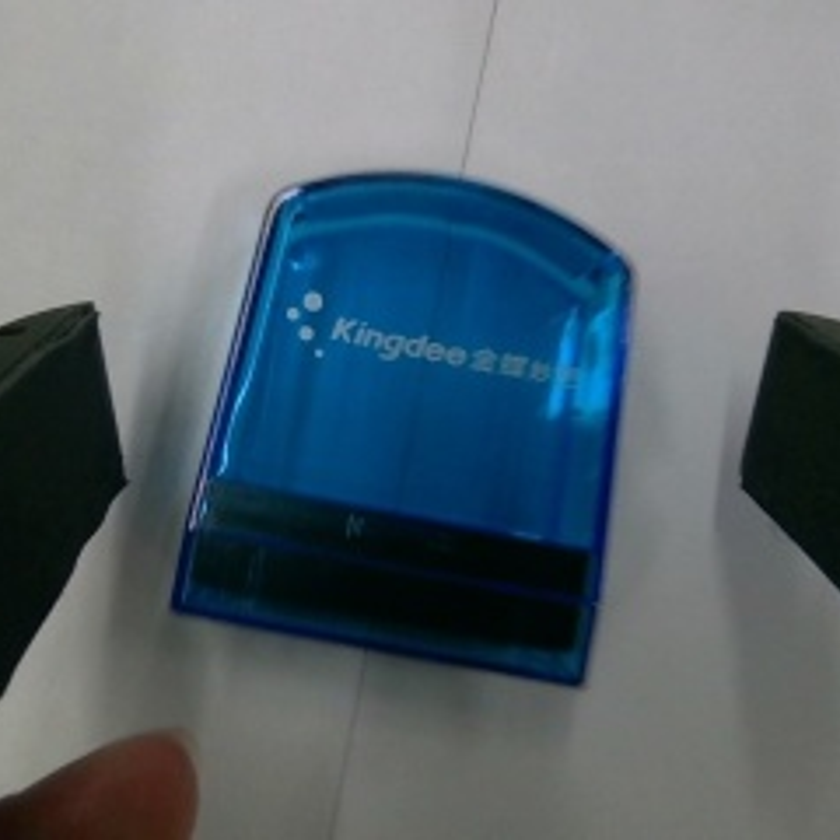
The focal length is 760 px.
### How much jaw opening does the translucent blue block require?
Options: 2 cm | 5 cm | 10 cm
5 cm

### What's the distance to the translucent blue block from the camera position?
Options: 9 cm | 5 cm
9 cm

